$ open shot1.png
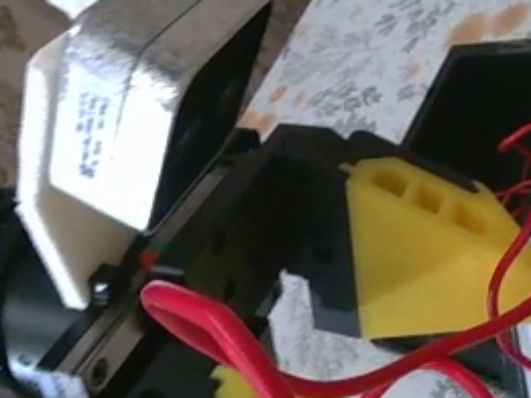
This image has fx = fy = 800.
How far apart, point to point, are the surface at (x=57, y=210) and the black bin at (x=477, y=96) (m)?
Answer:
0.352
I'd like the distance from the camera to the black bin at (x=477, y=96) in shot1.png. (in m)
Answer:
0.471
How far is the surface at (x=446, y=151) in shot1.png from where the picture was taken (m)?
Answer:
0.464
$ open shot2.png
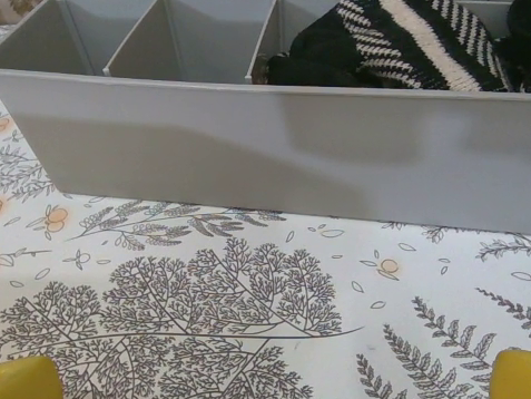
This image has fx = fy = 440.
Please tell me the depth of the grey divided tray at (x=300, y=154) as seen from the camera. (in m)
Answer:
0.189
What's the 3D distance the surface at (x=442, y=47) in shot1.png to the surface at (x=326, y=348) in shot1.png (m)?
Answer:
0.258
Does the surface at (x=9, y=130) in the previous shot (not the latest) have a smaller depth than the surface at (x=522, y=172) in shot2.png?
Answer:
No
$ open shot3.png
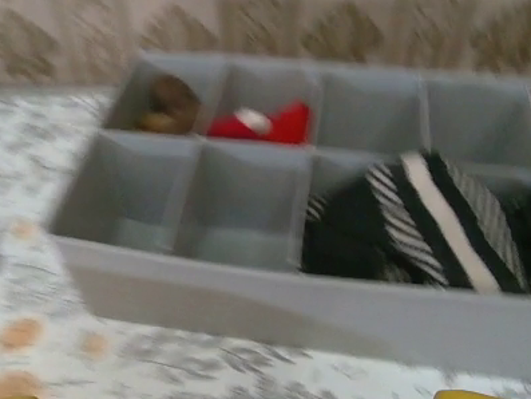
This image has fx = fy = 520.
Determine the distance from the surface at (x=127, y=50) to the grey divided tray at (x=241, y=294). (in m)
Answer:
0.297
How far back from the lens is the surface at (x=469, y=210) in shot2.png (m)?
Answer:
0.200
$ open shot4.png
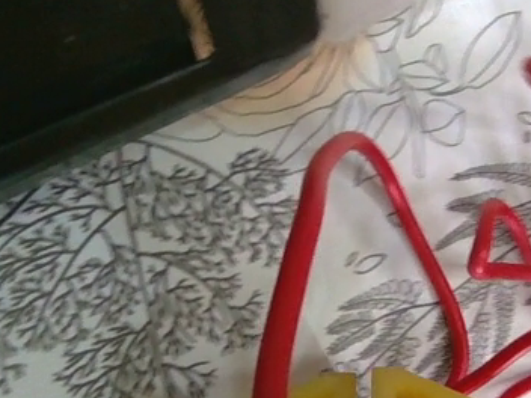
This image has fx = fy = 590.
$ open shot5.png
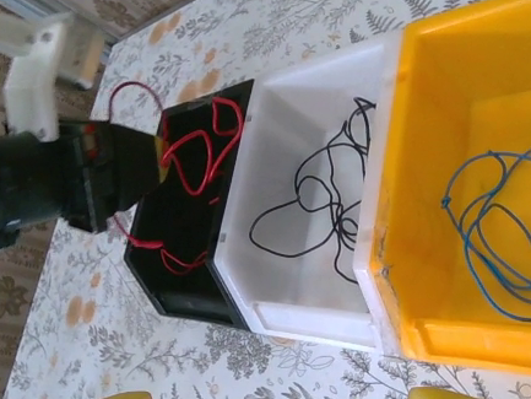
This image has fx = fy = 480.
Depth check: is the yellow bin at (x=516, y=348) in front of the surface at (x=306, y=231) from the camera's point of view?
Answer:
Yes
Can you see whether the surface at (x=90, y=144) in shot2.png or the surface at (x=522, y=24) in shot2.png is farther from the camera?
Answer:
surface at (x=90, y=144) in shot2.png
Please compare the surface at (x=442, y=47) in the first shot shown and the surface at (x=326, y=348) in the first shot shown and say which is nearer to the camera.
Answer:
surface at (x=326, y=348) in the first shot shown
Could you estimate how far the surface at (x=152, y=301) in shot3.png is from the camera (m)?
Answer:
0.273
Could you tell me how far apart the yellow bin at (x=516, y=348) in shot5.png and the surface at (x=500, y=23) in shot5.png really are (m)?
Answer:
0.158
